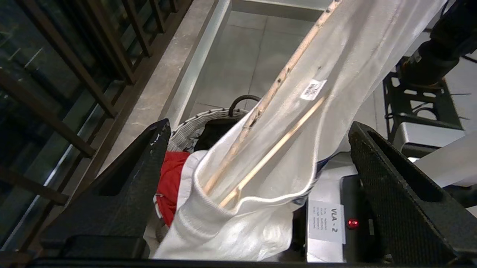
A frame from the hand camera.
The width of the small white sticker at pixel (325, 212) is 0.09 m.
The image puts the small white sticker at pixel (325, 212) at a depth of 0.63 m.
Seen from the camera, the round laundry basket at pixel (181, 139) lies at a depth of 0.70 m.
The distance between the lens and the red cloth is 0.62 m.
